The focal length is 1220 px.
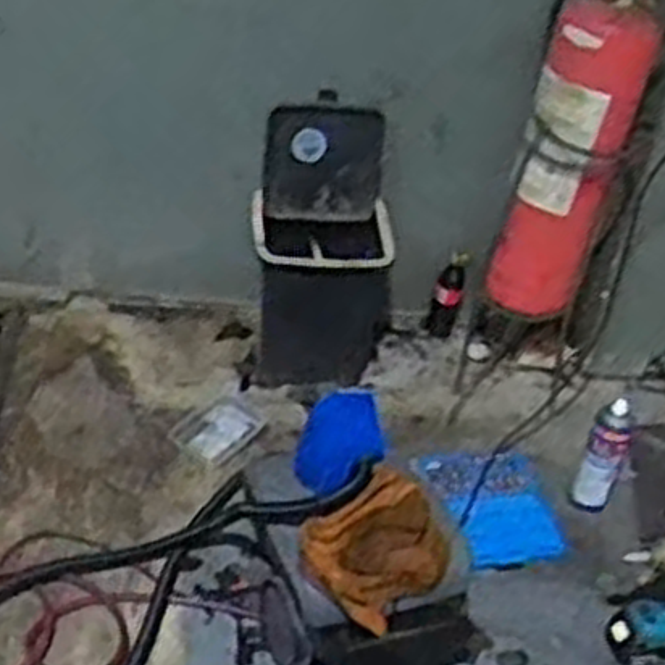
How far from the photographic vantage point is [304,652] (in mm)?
1714

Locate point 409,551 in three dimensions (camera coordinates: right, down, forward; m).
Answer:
(0.103, 0.293, 1.624)

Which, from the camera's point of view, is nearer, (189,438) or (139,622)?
(139,622)

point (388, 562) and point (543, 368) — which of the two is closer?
point (388, 562)

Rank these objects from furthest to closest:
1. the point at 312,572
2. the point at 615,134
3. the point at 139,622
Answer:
the point at 615,134 > the point at 139,622 > the point at 312,572

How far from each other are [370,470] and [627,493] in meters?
0.58

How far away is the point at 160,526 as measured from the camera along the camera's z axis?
1879 mm

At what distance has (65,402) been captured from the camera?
208.1 cm

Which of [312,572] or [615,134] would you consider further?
[615,134]

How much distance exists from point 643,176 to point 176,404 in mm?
848

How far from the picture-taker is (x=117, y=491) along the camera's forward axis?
1943 millimetres

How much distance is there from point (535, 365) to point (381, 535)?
26.65 inches

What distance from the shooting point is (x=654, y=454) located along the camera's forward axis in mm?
2089

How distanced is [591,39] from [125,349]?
948 mm

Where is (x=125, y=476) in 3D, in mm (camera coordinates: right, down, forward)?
(-339, 236, 1969)

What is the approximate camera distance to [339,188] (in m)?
2.11

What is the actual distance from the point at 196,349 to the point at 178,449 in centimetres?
25.6

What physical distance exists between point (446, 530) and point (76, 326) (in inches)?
33.51

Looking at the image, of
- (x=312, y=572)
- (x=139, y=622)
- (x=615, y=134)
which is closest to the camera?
(x=312, y=572)

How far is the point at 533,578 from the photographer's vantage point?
6.223 ft

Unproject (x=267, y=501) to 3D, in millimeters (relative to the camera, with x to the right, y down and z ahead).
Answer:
(-98, 253, 1815)

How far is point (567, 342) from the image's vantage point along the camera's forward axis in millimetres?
2168

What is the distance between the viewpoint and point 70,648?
5.530 feet
